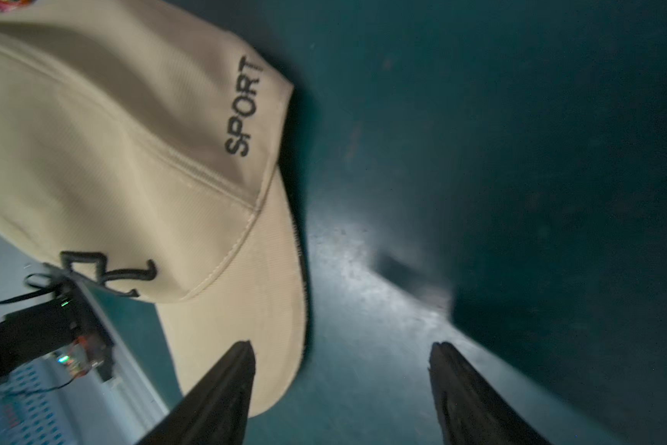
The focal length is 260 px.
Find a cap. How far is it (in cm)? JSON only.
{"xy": [118, 145], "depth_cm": 12.0}
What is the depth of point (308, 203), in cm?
13.7
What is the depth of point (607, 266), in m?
0.080
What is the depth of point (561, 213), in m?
0.084
